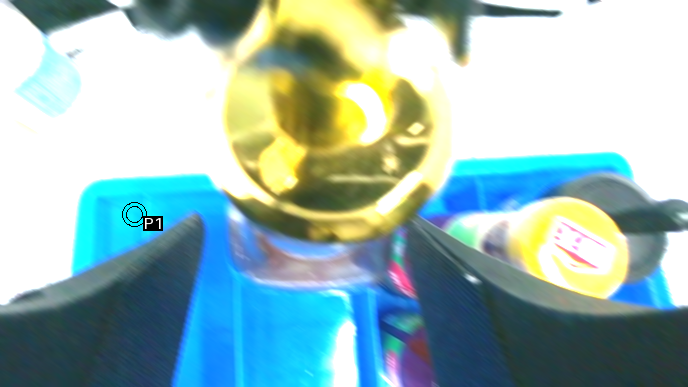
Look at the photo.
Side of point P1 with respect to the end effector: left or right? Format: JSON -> {"value": "left"}
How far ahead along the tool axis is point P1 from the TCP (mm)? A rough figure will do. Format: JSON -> {"value_mm": 74}
